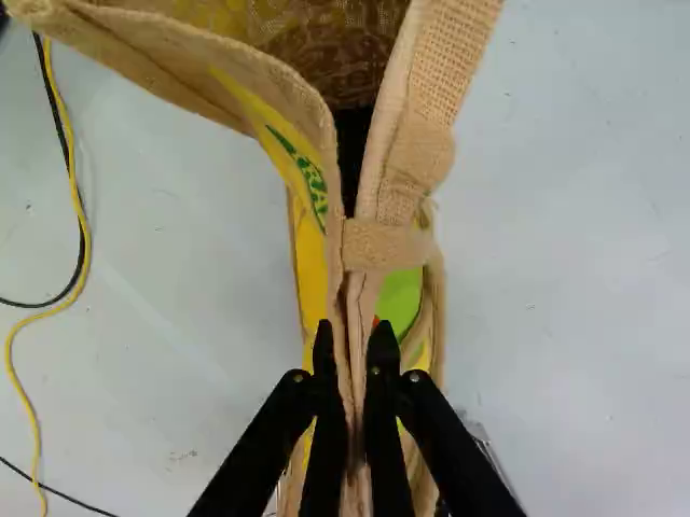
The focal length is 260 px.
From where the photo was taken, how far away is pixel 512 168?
0.565 meters

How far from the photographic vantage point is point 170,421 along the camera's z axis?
768 mm

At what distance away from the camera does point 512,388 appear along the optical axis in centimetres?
71.4

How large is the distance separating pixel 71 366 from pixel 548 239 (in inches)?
52.79

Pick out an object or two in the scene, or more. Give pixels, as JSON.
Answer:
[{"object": "handle", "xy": [386, 246]}]

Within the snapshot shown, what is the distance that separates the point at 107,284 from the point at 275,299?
0.442m

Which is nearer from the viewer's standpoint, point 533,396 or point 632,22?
point 632,22

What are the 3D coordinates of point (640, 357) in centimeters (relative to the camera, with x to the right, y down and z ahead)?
(78.4, 24.4, 67.9)

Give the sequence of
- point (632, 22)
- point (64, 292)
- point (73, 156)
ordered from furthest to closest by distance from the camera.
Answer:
point (64, 292), point (73, 156), point (632, 22)

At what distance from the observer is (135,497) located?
0.863 metres

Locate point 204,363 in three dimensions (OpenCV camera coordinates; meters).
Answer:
(-0.418, 0.265, 0.712)

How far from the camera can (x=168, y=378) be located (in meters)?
0.728

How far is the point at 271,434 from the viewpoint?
0.099 metres

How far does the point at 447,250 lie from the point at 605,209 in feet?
1.214

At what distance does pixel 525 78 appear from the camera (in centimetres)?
51.8

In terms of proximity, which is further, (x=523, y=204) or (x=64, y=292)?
(x=64, y=292)

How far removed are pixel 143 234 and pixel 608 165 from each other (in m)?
1.087

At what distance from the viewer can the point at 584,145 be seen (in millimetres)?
548
